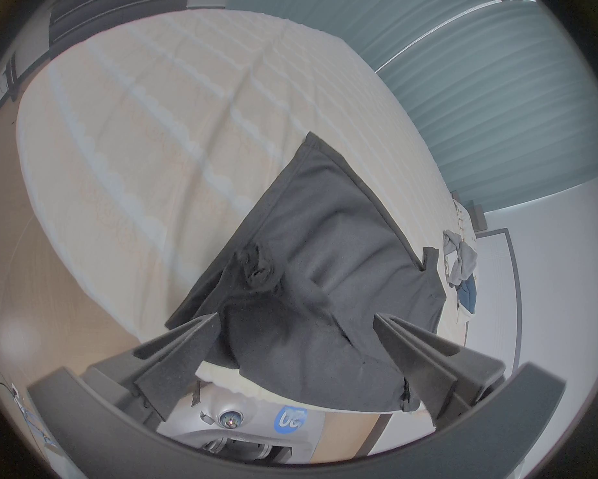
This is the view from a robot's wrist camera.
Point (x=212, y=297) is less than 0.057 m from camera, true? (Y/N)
N.

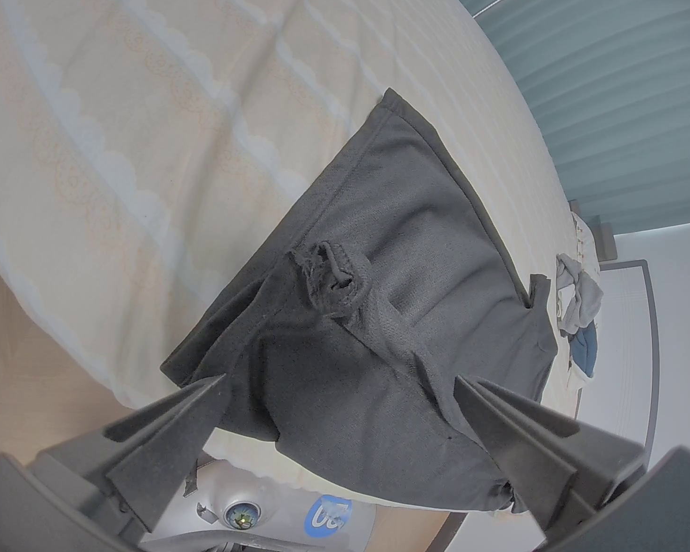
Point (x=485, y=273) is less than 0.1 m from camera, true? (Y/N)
N.

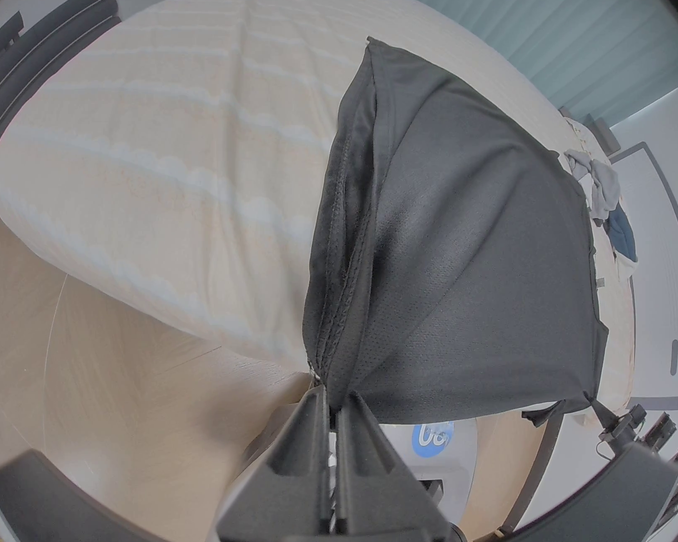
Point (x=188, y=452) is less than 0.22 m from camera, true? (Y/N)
N.

